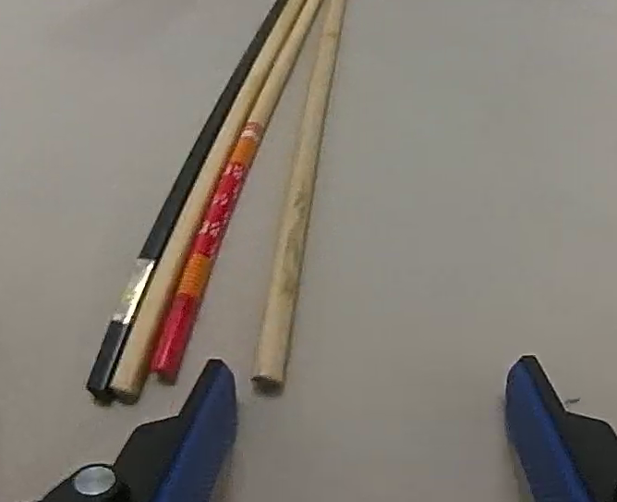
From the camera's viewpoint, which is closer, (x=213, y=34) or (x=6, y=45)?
(x=213, y=34)

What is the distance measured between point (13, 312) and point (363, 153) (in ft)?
0.40

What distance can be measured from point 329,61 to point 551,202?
0.330ft

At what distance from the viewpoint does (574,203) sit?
0.15 m

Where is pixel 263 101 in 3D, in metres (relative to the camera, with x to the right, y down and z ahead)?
(-0.016, -0.052, 0.194)

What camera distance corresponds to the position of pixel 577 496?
0.07 meters

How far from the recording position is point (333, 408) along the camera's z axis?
0.13m

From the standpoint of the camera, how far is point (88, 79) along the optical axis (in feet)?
0.76

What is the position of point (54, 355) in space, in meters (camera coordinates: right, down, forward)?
(-0.072, 0.030, 0.148)

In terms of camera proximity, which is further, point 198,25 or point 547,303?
point 198,25

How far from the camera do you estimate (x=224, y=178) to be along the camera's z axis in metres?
0.17

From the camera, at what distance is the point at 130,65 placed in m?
0.23

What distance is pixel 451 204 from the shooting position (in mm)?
159

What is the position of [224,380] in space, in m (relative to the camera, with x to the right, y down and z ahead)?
(-0.018, 0.028, 0.120)

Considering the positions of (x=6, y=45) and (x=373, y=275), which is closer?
(x=373, y=275)

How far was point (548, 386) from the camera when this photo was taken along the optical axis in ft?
0.32

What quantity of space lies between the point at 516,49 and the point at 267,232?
0.407 ft

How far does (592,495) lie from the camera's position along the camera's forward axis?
69 mm

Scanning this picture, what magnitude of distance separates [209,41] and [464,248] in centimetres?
15.0

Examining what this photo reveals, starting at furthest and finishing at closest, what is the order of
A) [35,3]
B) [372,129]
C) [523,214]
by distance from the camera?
[35,3]
[372,129]
[523,214]

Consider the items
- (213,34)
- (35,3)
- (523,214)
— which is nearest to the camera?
(523,214)

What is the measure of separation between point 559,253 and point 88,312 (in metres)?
0.13

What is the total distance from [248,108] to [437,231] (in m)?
0.08
